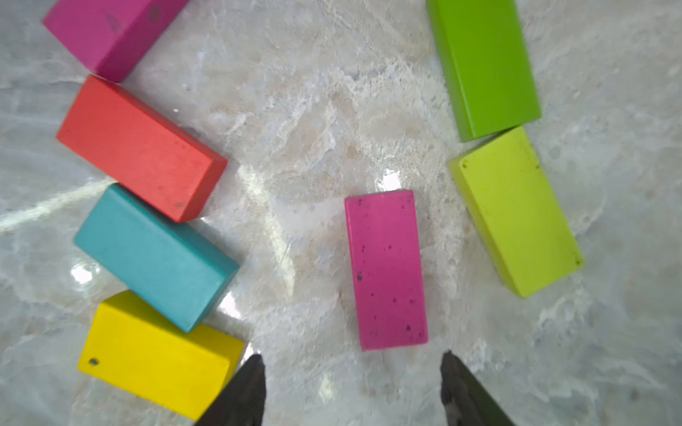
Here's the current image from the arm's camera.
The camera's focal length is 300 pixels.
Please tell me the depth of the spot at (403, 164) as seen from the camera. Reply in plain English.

The depth at the spot at (403, 164) is 132 mm.

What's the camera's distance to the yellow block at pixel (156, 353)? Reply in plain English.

The yellow block at pixel (156, 353) appears at a camera distance of 133 mm.

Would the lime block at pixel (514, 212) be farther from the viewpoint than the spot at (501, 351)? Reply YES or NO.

NO.

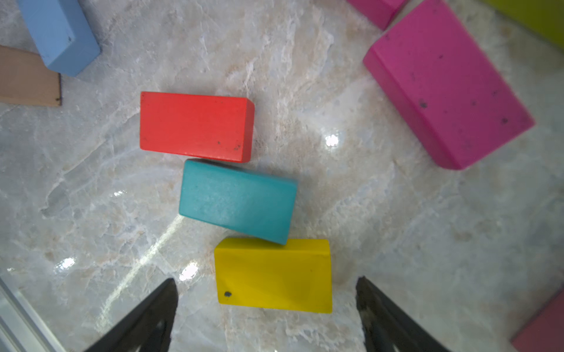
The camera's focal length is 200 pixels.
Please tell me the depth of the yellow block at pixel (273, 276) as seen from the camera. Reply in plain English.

The depth at the yellow block at pixel (273, 276) is 101 mm.

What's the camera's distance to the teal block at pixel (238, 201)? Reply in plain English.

The teal block at pixel (238, 201) appears at a camera distance of 102 mm.

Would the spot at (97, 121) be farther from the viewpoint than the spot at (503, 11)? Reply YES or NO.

YES.

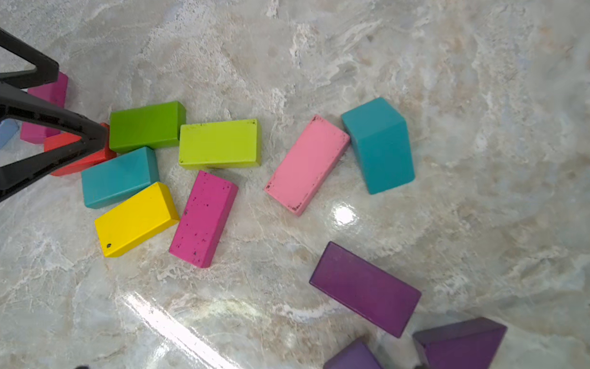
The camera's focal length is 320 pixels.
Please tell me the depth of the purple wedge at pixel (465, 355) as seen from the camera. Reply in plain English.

The depth at the purple wedge at pixel (465, 355) is 174 mm.

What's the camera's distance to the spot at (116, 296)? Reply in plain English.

The spot at (116, 296) appears at a camera distance of 234 mm.

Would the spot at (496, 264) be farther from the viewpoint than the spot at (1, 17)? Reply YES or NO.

NO.

